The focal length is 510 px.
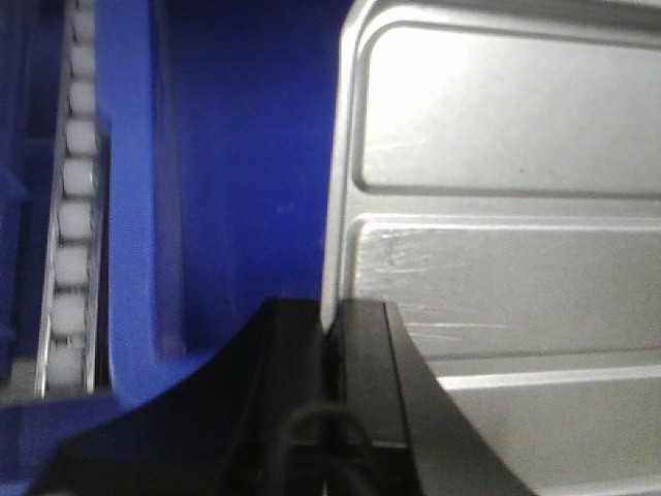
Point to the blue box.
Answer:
[249, 155]

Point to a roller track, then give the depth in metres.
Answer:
(72, 207), 0.376 metres

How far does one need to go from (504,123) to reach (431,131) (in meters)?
0.02

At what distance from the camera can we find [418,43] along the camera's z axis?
0.13 meters

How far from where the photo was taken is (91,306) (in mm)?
354

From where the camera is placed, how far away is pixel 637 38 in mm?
140

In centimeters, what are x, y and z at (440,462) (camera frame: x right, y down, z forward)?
(1.5, 2.8, 6.2)

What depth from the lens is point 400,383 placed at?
0.269 feet

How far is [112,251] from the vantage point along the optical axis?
197 mm

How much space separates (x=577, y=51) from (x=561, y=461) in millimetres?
113

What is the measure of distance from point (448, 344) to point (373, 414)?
0.214ft

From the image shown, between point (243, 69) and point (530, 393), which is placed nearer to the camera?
point (530, 393)

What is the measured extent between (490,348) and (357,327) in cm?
5.1

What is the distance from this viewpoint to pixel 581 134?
136mm

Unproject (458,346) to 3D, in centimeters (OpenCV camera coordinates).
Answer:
(3.6, 3.2, 13.3)

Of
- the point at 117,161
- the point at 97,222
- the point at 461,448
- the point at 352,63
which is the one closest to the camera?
the point at 461,448

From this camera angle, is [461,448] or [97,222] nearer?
[461,448]

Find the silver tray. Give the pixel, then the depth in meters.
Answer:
(497, 207), 0.133 meters

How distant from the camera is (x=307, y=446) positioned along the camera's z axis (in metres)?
0.07

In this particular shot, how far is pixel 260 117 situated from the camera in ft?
1.36
